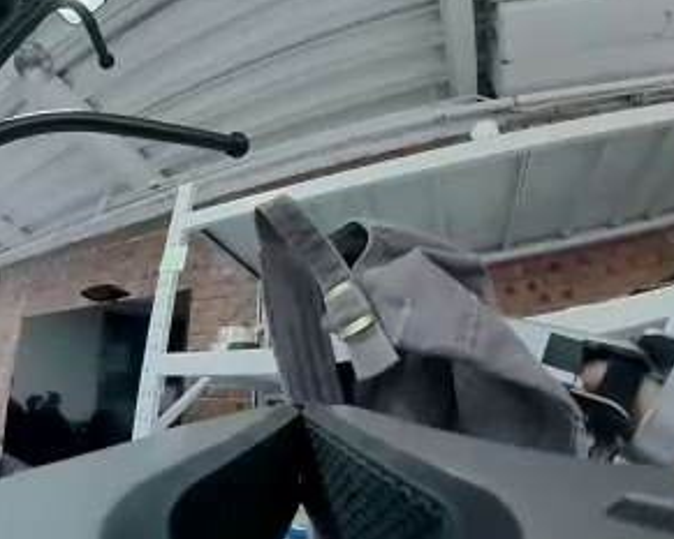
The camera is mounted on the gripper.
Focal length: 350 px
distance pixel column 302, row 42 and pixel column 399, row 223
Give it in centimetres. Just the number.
106.5
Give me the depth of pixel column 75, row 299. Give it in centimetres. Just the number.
190.6
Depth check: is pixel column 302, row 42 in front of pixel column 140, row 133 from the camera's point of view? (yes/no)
No
